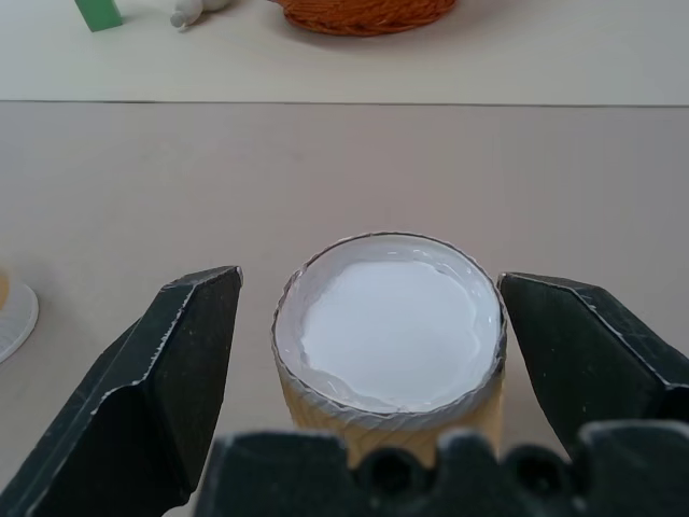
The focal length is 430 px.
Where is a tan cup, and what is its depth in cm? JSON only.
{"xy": [367, 431], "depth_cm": 7.7}
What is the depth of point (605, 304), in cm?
7.1
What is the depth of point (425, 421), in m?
0.07
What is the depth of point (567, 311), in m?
0.07
